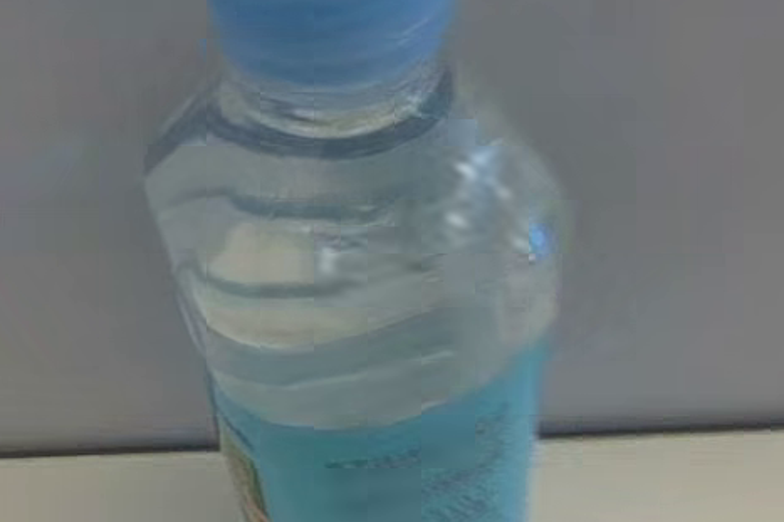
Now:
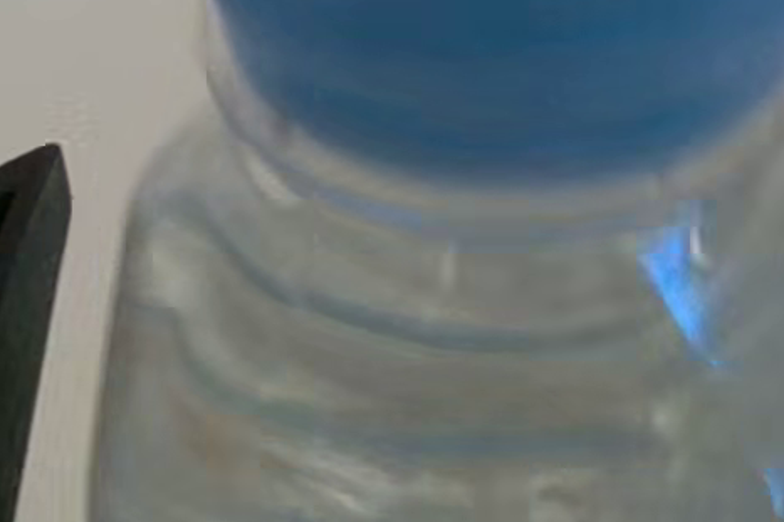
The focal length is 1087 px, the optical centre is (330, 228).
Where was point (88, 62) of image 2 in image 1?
out of view
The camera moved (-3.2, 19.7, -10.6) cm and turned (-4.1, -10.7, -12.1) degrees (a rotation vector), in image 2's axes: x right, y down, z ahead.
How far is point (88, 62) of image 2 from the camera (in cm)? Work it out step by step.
In image 1: out of view, so can't triangulate
Depth by eye ≈ 30.8 cm
